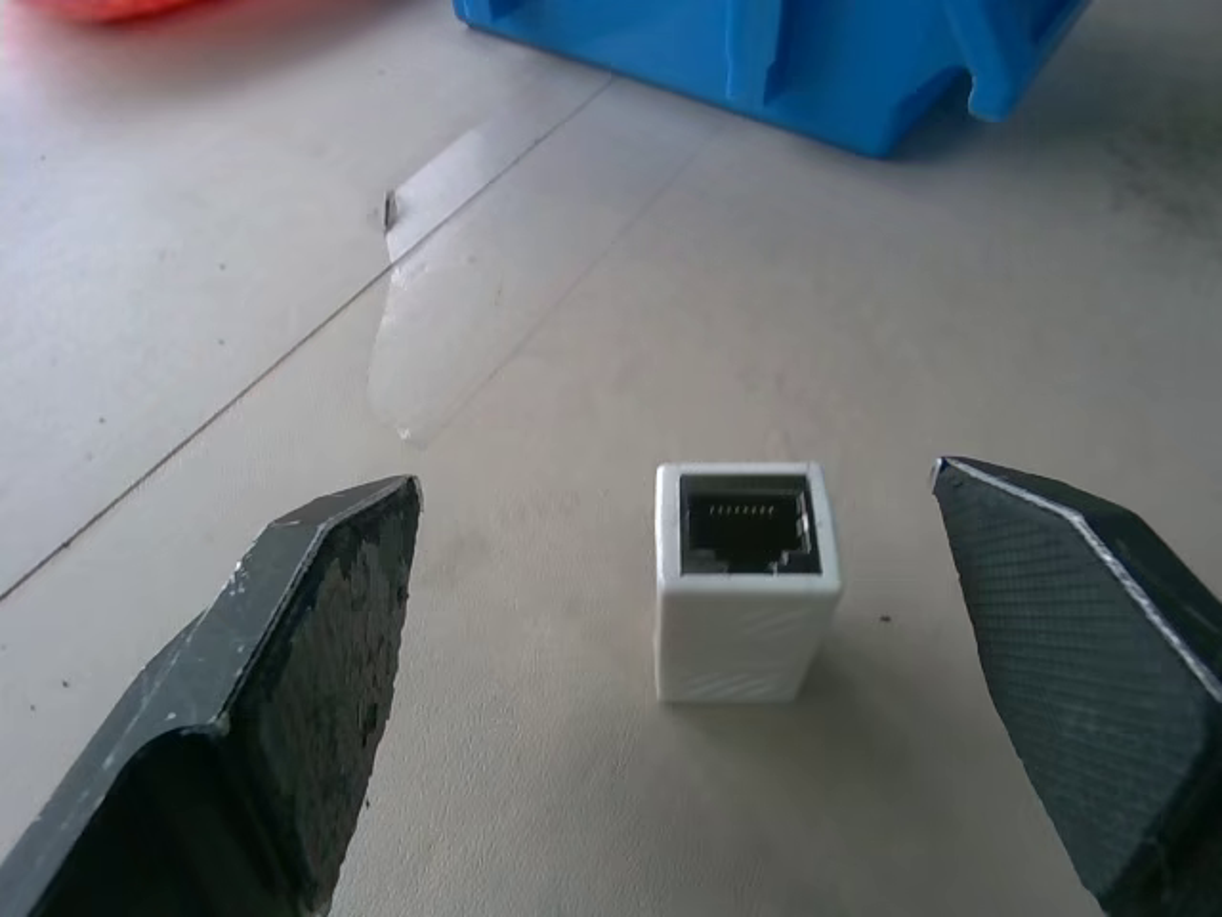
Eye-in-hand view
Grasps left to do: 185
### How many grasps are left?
There are 185 grasps left to do.

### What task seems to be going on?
Picking up a small connector

### Estimate the white coupler located at (745, 579)'s real width, not how big it looks in the image. Report lengths in millimetres. Use a full sentence.
The span of the white coupler located at (745, 579) from edge to edge is 20 mm.

### Tell me how far into the scene the white coupler located at (745, 579) sits, measured from the camera. Report lengths in millimetres. Use a full sentence.
The range from the camera to the white coupler located at (745, 579) is 83 mm.

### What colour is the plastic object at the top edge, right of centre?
Bright blue

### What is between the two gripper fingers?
It is a small white Ethernet coupler.

